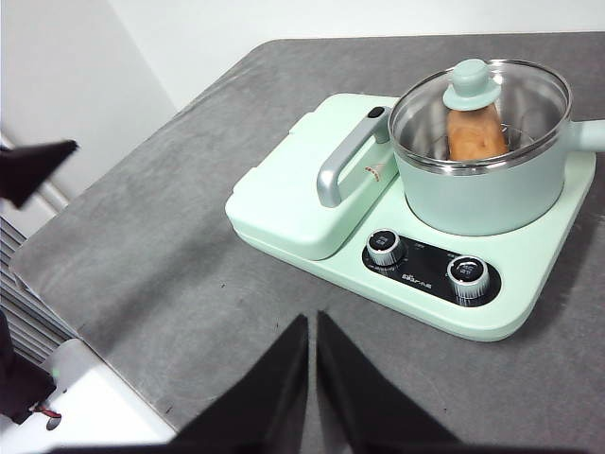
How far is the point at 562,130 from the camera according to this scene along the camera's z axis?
34.9 centimetres

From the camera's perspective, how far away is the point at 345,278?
1.416 feet

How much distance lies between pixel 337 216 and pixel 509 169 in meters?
0.170

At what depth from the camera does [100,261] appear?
0.685m

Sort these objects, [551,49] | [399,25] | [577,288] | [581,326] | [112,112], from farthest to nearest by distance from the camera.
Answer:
[112,112] → [399,25] → [551,49] → [577,288] → [581,326]

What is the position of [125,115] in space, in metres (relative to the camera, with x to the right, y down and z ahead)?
(-0.664, -0.395, 1.539)

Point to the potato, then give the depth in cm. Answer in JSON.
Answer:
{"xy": [476, 134], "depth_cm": 38.3}

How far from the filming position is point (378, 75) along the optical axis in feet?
2.604

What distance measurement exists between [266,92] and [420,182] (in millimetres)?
595

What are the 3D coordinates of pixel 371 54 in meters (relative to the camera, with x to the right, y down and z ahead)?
(0.124, -0.344, 0.858)

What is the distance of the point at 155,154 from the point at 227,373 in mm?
563

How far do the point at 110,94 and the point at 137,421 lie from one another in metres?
1.312

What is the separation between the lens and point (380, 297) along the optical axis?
16.18 inches

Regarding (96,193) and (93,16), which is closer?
(96,193)

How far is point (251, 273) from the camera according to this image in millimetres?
554

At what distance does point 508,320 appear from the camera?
0.346 meters

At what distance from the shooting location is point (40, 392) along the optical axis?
519 mm
